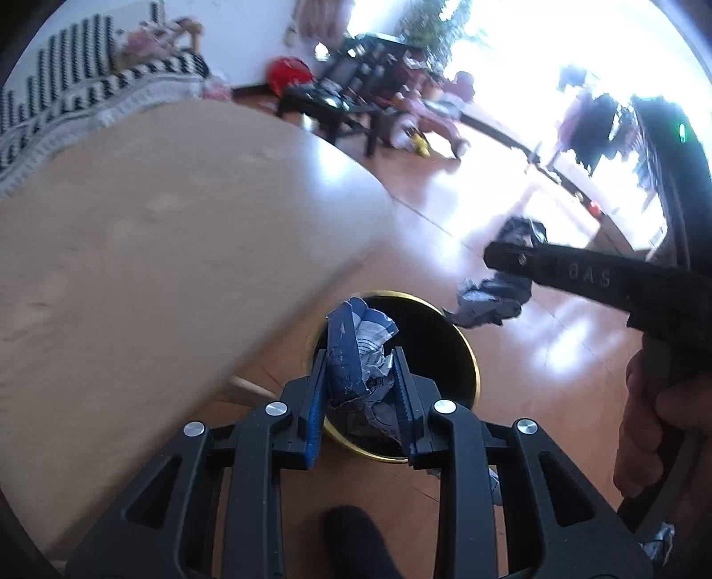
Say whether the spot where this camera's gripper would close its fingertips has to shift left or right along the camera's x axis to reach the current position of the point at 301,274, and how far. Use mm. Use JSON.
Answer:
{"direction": "left", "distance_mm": 34}

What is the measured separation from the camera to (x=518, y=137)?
7.738ft

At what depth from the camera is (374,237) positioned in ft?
0.657

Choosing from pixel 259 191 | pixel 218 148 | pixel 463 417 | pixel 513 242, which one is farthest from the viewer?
pixel 218 148

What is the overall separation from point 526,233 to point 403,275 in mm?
669

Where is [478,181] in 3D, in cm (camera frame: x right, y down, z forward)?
(74.4, -66.4, 148.2)

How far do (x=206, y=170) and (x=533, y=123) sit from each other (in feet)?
10.810

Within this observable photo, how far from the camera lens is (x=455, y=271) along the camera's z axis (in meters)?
0.894

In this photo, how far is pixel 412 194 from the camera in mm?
1140

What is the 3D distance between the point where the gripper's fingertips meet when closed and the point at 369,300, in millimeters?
274

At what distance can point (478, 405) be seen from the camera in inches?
23.90

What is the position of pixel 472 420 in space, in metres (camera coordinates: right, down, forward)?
(0.033, 0.038, 0.067)

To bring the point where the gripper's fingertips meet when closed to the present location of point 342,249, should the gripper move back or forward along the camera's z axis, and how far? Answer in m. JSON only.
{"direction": "forward", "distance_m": 0.054}

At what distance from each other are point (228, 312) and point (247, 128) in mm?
269

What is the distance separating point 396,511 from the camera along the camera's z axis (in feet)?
1.384

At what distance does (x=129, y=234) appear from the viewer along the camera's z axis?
0.149 m

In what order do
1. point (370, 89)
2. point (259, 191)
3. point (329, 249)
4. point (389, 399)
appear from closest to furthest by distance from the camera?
1. point (389, 399)
2. point (329, 249)
3. point (259, 191)
4. point (370, 89)

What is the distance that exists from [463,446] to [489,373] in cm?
73.2

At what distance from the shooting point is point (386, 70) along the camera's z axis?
1.085m

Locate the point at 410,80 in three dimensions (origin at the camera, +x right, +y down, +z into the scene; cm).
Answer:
(28.3, -112.3, 114.4)

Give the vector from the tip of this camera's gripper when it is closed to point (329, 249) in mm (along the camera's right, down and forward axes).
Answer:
(-19, -61, 52)

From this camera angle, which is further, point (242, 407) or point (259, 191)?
point (242, 407)

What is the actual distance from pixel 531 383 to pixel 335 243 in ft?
2.654

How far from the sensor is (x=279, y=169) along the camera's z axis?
0.232 metres

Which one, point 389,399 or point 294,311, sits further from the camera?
point 294,311

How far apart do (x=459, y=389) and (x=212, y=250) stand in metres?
0.393

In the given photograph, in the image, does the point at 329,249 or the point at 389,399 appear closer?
the point at 389,399
